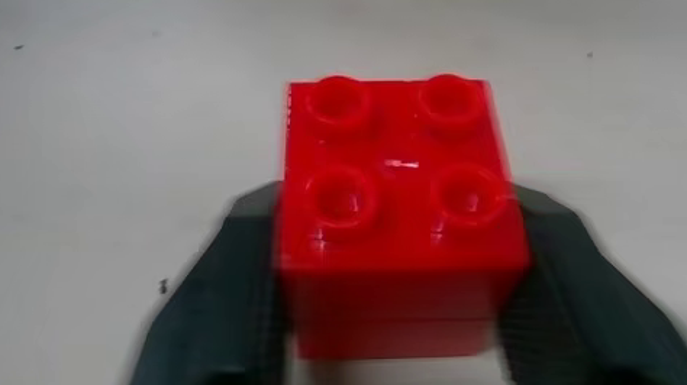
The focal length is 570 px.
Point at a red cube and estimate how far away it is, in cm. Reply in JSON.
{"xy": [403, 251], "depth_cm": 7.0}
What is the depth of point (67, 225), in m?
0.120
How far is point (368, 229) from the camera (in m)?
0.070
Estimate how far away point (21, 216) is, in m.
0.122
